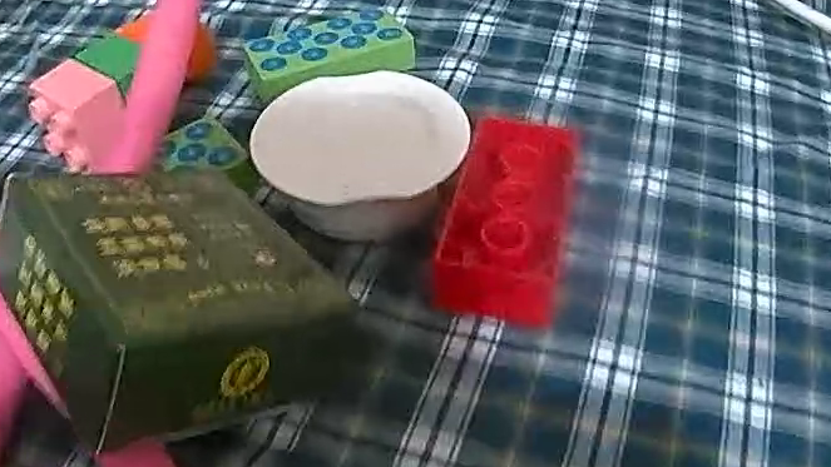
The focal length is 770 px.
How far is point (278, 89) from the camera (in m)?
0.272
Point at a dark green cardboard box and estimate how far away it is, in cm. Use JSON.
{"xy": [163, 301], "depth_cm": 15.3}
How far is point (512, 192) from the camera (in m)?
0.208
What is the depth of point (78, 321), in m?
0.149
